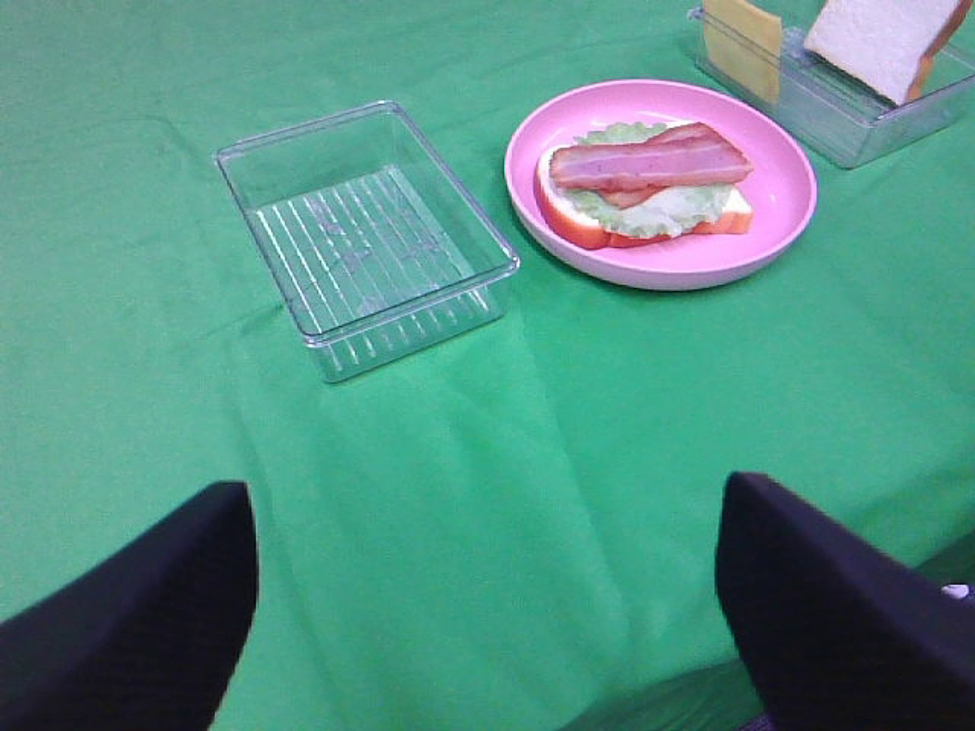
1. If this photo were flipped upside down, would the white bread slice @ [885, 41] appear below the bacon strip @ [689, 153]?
Yes
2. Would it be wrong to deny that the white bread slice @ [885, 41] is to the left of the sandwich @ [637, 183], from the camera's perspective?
No
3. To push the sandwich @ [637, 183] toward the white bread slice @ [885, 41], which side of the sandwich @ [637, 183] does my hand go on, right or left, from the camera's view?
Left
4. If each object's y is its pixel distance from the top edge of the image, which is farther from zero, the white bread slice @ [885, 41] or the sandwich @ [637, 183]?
The sandwich
